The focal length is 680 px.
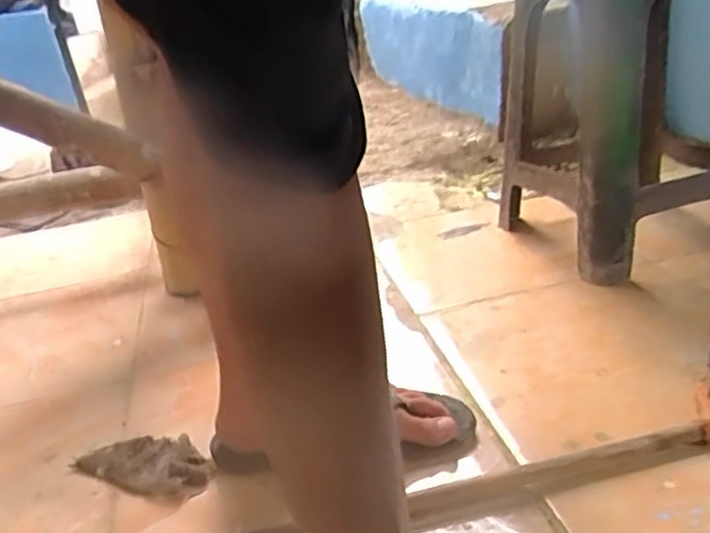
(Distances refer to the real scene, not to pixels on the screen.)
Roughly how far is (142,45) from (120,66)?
0.049 m

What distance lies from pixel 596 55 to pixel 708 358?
1.397 ft

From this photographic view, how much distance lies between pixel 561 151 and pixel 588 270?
0.472 m

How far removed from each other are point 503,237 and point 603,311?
34.0cm

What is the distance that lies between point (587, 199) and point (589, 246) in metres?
0.068

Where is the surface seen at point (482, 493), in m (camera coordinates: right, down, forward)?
(0.127, 0.227, 0.660)

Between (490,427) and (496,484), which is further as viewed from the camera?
(490,427)

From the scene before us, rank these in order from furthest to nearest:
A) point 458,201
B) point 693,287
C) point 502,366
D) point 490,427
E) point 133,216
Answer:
point 133,216 > point 458,201 > point 693,287 > point 502,366 > point 490,427

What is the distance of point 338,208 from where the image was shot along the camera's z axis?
0.339 m

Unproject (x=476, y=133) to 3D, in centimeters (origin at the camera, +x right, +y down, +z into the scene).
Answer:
(32.1, -34.5, 181.3)

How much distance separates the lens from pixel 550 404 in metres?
0.774

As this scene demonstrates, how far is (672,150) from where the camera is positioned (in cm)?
121.6

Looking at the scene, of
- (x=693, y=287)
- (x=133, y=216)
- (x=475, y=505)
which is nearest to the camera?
(x=475, y=505)

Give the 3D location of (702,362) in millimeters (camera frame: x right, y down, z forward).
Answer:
(415, 115, 788)

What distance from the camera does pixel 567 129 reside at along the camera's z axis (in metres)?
1.647

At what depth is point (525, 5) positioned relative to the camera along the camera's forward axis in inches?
41.66

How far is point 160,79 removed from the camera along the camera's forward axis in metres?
0.969

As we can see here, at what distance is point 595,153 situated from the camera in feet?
3.176

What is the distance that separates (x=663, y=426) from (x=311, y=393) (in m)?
0.497

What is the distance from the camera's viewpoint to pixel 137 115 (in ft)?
3.242

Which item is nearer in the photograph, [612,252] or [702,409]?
[702,409]

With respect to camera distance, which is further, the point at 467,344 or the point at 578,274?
the point at 578,274

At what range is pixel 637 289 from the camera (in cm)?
97.9
